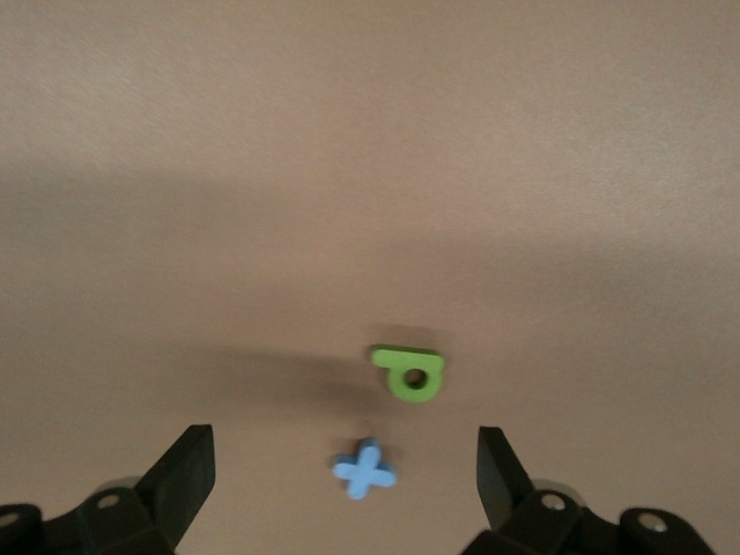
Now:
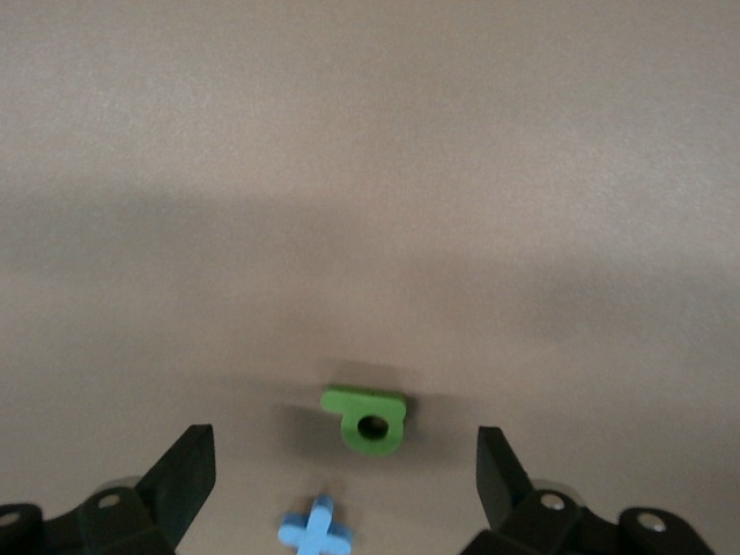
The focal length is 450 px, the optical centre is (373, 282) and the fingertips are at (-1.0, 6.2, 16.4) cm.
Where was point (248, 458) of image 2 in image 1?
[295, 410]
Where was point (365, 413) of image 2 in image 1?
[409, 367]
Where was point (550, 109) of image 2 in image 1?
[562, 114]
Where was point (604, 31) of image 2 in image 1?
[605, 51]
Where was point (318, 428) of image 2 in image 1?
[365, 380]
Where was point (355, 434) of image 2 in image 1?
[400, 384]
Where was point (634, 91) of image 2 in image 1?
[629, 100]
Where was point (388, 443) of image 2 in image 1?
[428, 390]
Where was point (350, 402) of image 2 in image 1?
[396, 359]
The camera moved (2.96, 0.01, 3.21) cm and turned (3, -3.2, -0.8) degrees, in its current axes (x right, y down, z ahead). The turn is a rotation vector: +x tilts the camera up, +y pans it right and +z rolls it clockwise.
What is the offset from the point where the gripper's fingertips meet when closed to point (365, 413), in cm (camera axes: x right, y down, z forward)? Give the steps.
In image 1: (409, 367)
Lens distortion: small
With the camera's turn undone = (409, 367) rotated by (-3, 3.2, 0.8) degrees = (434, 393)
Parallax in x = 434 − 365 = 69 px
Pixels from centre = 434 − 373 = 61 px
Depth = (focal length × move right − pixels from centre × move ahead) ÷ parallax = (450 × 2.96 − 61 × 3.21) ÷ 69 = (1332 − 195.81) ÷ 69 = 1136.19 ÷ 69 = 16.5 cm
Right of the camera = (x − centre x) × depth ÷ focal length = (365 − 373) × 16.5 ÷ 450 = -0.3 cm
Down from the camera = (y − centre y) × depth ÷ focal length = (413 − 282) × 16.5 ÷ 450 = 4.8 cm
From the fingertips = (right, down, depth) − fingertips = (-0.3, 4.8, 16.5) − (-1.0, 6.2, 16.4) = (0.7, -1.4, 0.1) cm
Between the fingers? maybe
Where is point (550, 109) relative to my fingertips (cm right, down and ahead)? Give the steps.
In image 1: (562, 114)
Lens distortion: small
With the camera's turn undone = (562, 114) rotated by (-3, 3.2, 0.8) degrees = (591, 139)
Parallax in x = 591 − 550 = 41 px
Pixels from centre = 591 − 373 = 218 px
Depth = (focal length × move right − pixels from centre × move ahead) ÷ parallax = (450 × 2.96 − 218 × 3.21) ÷ 41 = (1332 − 699.78) ÷ 41 = 632.22 ÷ 41 = 15.4 cm
Right of the camera = (x − centre x) × depth ÷ focal length = (550 − 373) × 15.4 ÷ 450 = 6.1 cm
Down from the camera = (y − centre y) × depth ÷ focal length = (109 − 282) × 15.4 ÷ 450 = -5.9 cm
From the fingertips = (right, down, depth) − fingertips = (6.1, -5.9, 15.4) − (-1.0, 6.2, 16.4) = (7.1, -12.1, -1.0) cm
Between the fingers? no
